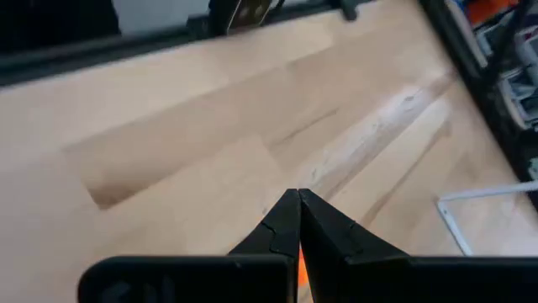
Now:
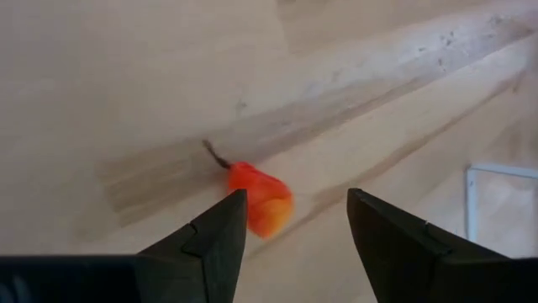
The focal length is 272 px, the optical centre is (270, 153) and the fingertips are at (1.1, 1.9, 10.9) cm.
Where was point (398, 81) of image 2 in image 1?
[354, 163]
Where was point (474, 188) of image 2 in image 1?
[450, 215]
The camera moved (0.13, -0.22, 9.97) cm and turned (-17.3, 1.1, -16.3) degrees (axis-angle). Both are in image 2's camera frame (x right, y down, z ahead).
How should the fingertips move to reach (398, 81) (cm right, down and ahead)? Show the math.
Match in image 1: (354, 163)
Lens distortion: small
Without the rotation = (354, 163) rotated by (17.3, -1.1, 16.3) degrees = (356, 104)
Shift in x = 356 − 398 = -42 px
Pixels from centre = 356 − 270 = 86 px
Depth = (focal length × move right − pixels from centre × move ahead) / shift = (272 × 0.13 − 86 × 9.97) / (-42) = (35.36 − 857.42) / (-42) = -822.06 / (-42) = 19.6 cm
Right of the camera = (x − centre x) × depth / focal length = (398 − 270) × 19.6 / 272 = 9.2 cm
Down from the camera = (y − centre y) × depth / focal length = (81 − 153) × 19.6 / 272 = -5.2 cm
From the fingertips = (right, down, depth) − fingertips = (9.2, -5.2, 19.6) − (1.1, 1.9, 10.9) = (8.1, -7.1, 8.7) cm
Would closing now pinch that exact spot? no
